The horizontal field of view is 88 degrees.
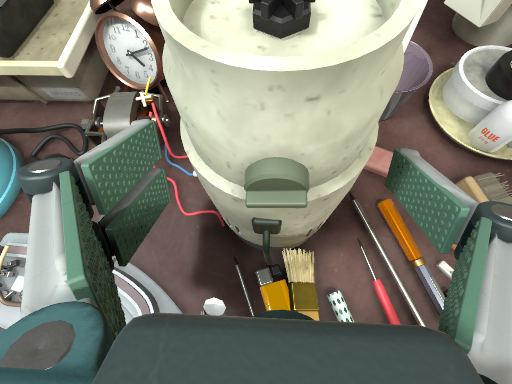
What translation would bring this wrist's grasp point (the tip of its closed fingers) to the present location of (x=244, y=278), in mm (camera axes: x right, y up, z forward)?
(-22, -89, 51)

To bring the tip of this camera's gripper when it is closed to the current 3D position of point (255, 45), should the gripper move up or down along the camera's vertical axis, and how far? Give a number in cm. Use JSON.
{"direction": "up", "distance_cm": 3.4}

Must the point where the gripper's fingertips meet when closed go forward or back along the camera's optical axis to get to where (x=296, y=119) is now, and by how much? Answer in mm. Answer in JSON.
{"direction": "back", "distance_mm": 95}

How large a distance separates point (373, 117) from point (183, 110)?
0.218 ft

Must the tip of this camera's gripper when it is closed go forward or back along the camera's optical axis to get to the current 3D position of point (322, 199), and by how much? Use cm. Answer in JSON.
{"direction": "back", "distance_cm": 5.2}

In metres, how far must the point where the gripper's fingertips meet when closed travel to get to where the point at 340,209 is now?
0.104

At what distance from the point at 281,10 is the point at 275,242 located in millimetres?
141

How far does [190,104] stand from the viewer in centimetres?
8.9

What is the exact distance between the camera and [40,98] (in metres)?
0.306

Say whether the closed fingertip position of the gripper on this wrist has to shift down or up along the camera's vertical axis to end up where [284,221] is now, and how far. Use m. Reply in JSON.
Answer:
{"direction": "down", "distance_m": 0.031}

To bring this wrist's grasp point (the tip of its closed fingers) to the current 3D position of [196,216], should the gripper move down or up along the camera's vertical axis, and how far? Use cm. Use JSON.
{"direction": "down", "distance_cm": 3.9}

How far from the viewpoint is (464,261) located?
9.7cm

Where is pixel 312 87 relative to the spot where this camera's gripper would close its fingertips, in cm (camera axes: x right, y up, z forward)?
(0.3, 1.2, -10.4)

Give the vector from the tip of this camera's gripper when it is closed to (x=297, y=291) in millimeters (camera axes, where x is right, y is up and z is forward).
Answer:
(20, -92, 29)

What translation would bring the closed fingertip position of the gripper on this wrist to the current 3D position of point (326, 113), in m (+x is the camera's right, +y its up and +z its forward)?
(0.010, 0.008, -0.094)

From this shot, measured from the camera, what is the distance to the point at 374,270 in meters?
0.223

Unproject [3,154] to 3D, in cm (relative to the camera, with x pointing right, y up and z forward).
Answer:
(-24.9, 3.7, 26.1)

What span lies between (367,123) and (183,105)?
6.4cm

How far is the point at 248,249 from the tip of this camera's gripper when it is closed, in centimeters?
9.2

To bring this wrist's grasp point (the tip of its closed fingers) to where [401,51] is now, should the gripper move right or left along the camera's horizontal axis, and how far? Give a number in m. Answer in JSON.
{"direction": "right", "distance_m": 0.040}
